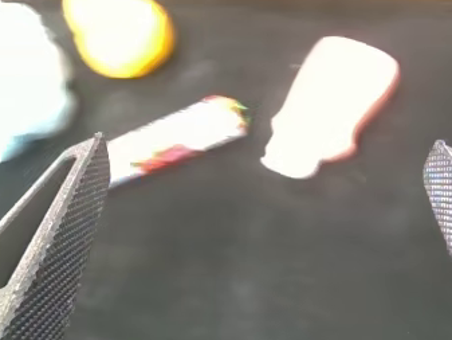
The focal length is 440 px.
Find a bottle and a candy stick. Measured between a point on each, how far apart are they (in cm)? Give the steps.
Bottle: pixel (335, 104), depth ≈ 31.1 cm
Candy stick: pixel (177, 141), depth ≈ 34.1 cm
Offset across the image ≈ 11.9 cm
Depth offset = 34.1 − 31.1 = 3.0 cm
Straight-line distance = √(offset across the image² + depth offset²) = √(11.9² + 3.0²) = 12.3 cm
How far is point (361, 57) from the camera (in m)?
0.319
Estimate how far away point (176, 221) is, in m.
0.319
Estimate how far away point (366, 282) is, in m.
0.266
